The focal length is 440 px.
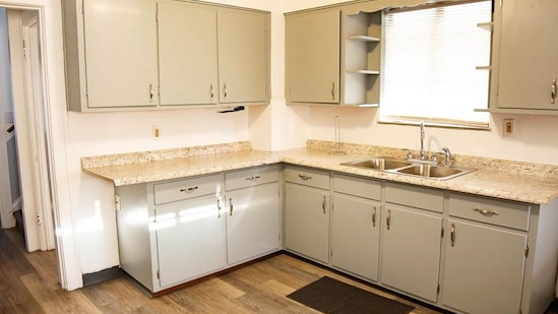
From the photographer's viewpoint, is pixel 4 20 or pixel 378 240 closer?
pixel 378 240

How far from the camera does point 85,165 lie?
131 inches

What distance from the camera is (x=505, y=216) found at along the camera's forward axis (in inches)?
100

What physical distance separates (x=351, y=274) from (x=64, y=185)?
2275mm

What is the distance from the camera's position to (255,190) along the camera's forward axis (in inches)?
146

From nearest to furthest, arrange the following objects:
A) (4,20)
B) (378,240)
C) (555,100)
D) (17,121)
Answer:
(555,100) < (378,240) < (17,121) < (4,20)

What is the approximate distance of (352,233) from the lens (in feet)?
11.2

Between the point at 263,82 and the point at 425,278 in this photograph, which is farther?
the point at 263,82

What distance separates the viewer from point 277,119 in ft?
13.5

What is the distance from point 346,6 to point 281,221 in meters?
1.92

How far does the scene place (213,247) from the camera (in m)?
3.46

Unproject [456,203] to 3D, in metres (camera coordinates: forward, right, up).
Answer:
(2.75, 1.11, -0.29)

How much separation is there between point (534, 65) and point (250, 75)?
2.21 metres

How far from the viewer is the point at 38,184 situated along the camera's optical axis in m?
4.08

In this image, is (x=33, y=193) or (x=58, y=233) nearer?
(x=58, y=233)

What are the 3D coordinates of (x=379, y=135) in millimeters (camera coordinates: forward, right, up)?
(3852, 882, 187)

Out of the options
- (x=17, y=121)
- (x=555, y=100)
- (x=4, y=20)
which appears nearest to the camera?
(x=555, y=100)

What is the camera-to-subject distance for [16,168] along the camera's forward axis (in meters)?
4.95

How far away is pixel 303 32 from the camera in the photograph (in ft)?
13.0

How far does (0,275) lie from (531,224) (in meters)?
3.90

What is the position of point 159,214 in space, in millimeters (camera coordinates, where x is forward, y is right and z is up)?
(3110, -843, -408)

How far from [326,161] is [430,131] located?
2.81 ft

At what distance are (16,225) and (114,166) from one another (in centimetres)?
222
